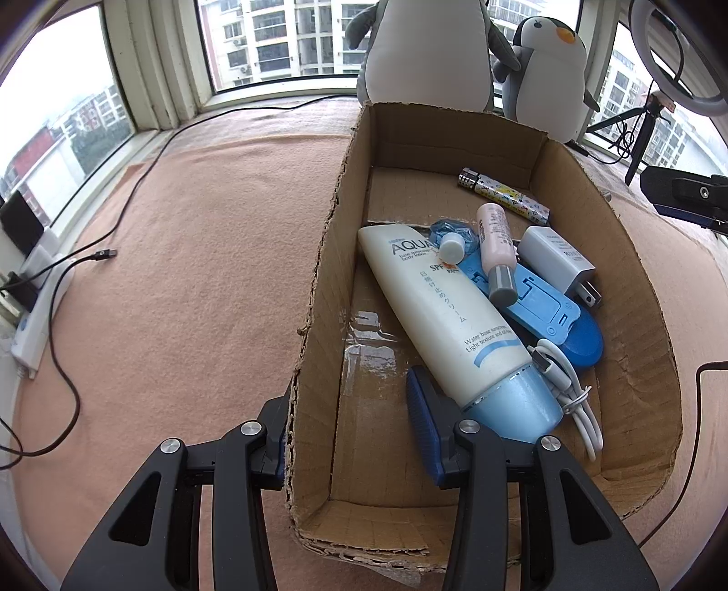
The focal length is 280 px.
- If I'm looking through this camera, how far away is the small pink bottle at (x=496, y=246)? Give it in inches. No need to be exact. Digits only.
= 5
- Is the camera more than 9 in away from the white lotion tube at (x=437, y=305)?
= No
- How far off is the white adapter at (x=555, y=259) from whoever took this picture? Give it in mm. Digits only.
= 134
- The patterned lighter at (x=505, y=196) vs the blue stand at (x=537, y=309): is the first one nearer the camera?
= No
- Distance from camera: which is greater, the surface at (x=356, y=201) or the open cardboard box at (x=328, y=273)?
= surface at (x=356, y=201)
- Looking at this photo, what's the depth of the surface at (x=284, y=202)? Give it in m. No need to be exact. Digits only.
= 0.20
